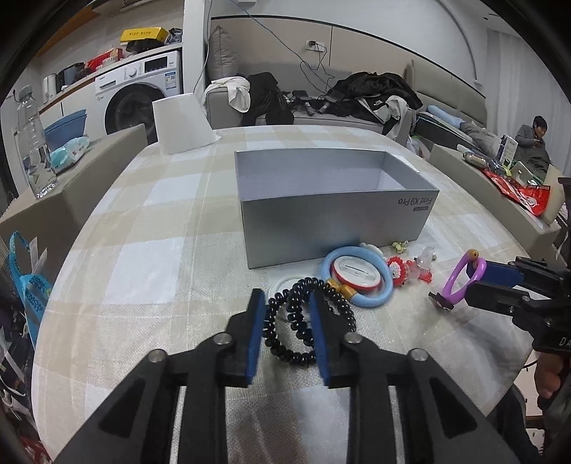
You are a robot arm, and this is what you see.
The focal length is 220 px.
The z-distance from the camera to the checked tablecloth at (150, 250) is 18.5 centimetres.
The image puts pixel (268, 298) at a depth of 15.6 centimetres.
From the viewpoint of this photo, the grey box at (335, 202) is 15.0 centimetres away.
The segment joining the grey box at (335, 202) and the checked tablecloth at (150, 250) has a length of 17.3 centimetres.
